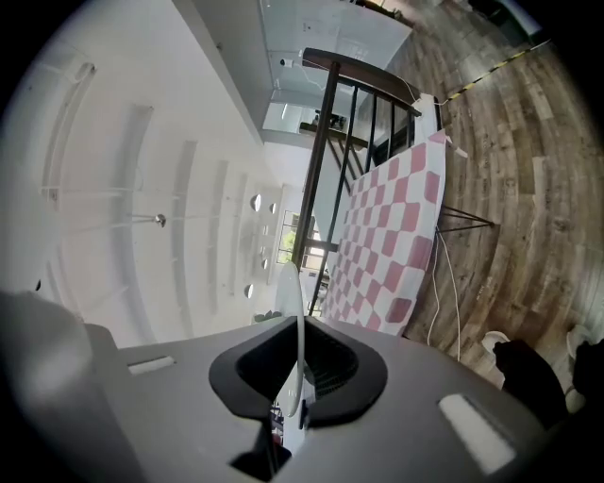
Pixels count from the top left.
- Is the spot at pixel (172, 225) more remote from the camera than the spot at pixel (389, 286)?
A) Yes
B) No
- A
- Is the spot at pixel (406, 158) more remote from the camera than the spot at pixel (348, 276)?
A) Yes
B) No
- B
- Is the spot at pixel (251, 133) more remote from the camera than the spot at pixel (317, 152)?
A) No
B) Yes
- B
